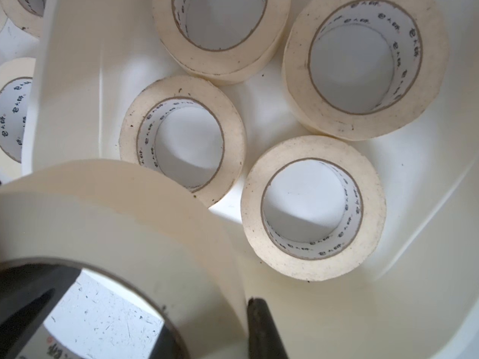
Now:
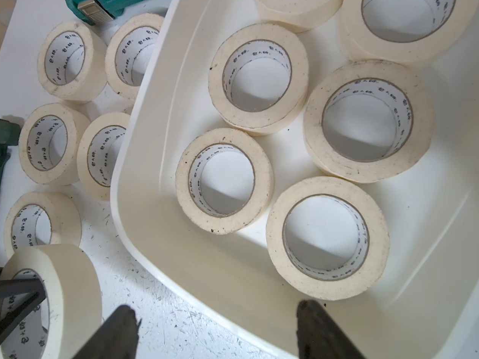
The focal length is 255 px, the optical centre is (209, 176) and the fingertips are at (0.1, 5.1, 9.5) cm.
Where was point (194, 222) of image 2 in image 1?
[149, 203]
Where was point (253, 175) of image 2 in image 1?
[221, 138]
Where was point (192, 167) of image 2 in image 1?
[141, 131]
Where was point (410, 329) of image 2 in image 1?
[408, 309]
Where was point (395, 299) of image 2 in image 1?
[386, 270]
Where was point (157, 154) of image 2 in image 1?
[91, 116]
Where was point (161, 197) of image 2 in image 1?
[104, 172]
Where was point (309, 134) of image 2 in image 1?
[292, 80]
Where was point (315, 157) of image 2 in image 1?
[300, 111]
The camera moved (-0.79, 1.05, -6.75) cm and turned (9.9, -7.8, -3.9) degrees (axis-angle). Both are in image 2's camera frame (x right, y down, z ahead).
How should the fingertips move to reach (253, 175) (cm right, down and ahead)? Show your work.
Match in image 1: (221, 138)
Lens distortion: small
With the camera's turn undone = (221, 138) rotated by (-9.9, 7.8, 3.9) degrees = (257, 184)
Disparity in y = 184 − 175 = 9 px, too small to triangulate
Depth ≈ 28.4 cm
Right of the camera = (x − centre x) × depth ÷ focal length = (253 − 209) × 28.4 ÷ 255 = 4.9 cm
Down from the camera = (y − centre y) × depth ÷ focal length = (175 − 176) × 28.4 ÷ 255 = -0.1 cm
From the fingertips = (right, down, depth) − fingertips = (4.9, -0.1, 28.4) − (0.1, 5.1, 9.5) = (4.8, -5.2, 18.9) cm
If I closed now, would that point be between the fingertips? no
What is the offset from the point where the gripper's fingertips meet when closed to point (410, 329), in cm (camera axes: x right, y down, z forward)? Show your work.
Match in image 1: (408, 309)
Lens distortion: small
With the camera's turn undone = (408, 309) rotated by (-9.9, 7.8, 3.9) degrees = (490, 416)
Disparity in y = 416 − 329 = 87 px
Pixels from centre = 416 − 176 = 240 px
Depth = (focal length × move down − pixels from centre × move ahead) ÷ disparity = (255 × 1.05 − 240 × (-6.75)) ÷ 87 = (267.75 − (-1620)) ÷ 87 = 1887.75 ÷ 87 = 21.7 cm
Right of the camera ≈ 17.1 cm
Down from the camera ≈ 12.2 cm
From the fingertips = (right, down, depth) − fingertips = (17.1, 12.2, 21.7) − (0.1, 5.1, 9.5) = (17.0, 7.1, 12.2) cm
If I closed now, would that point be between the fingertips? no
